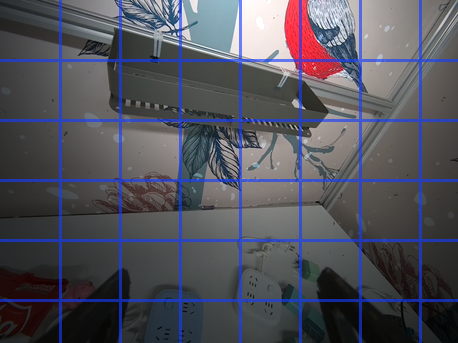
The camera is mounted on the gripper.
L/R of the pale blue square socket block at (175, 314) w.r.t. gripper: Left.
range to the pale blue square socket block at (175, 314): 358 millimeters.
